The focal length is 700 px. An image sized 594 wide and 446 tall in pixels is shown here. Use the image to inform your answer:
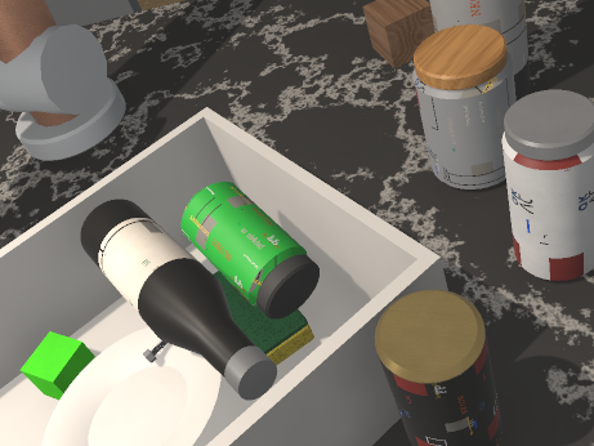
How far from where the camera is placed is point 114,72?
3.319ft

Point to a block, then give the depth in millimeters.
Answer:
[398,25], 785 millimeters

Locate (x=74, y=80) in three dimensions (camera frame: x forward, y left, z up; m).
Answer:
(0.844, 0.271, 0.174)

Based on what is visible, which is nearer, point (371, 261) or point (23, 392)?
point (371, 261)

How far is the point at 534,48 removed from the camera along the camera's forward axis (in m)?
0.772

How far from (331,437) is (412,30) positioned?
0.501 meters

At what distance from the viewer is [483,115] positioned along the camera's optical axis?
58.3 cm

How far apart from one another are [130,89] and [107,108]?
91 millimetres

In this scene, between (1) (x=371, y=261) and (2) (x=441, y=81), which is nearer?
(1) (x=371, y=261)

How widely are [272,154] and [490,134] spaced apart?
0.190 metres

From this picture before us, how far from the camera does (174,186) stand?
66.3 cm

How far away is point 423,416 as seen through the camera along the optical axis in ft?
1.418

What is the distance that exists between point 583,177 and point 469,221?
0.160 metres

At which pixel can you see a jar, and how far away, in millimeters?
(250, 249), 546 millimeters

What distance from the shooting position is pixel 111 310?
0.676m

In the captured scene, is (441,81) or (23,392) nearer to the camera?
(441,81)

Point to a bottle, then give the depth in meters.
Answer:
(174, 293), 0.495 meters

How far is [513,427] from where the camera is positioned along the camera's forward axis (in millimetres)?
490

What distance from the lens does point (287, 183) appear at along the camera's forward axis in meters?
0.574

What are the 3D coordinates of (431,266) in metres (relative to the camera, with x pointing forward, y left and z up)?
(0.453, -0.087, -0.028)
